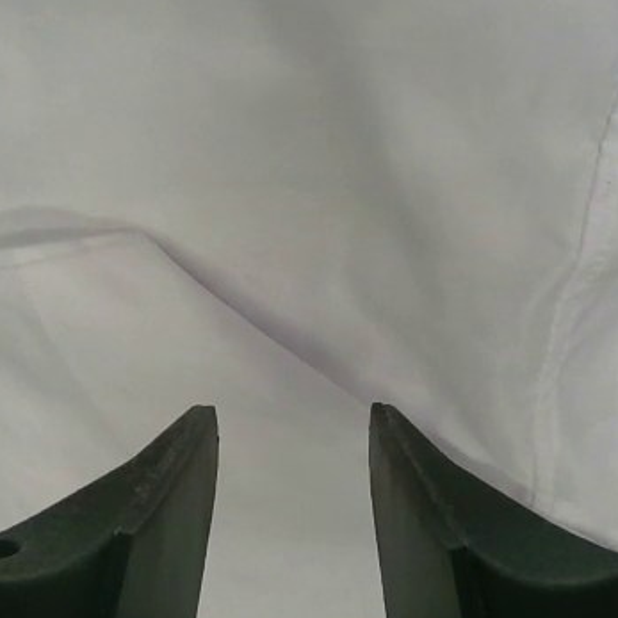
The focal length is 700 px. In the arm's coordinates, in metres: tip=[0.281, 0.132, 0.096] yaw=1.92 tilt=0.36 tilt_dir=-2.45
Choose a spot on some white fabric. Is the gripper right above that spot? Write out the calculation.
White fabric: at (414, 129)
Where the gripper would land: (326, 264)
Offset right in the picture ≈ 0.024 m
Offset up in the picture ≈ 0.041 m
Picture right, in the arm's axes = (cos(yaw), sin(yaw)) = (cos(1.92), sin(1.92)) = (-0.342, 0.940)
Picture up, in the arm's axes = (-sin(yaw), cos(yaw)) = (-0.940, -0.342)
Move = offset right * picture right + offset up * picture up = 0.024 * (-0.342, 0.940) + 0.041 * (-0.940, -0.342) = (-0.047, 0.009) m
New position = tip + move = (0.281, 0.132) + (-0.047, 0.009) = (0.234, 0.141) m
Length of the move = sqrt((-0.047)^2 + 0.009^2) = 0.048 m
Lined up (within 0.02 m)? 0.048 >= 0.02, so no
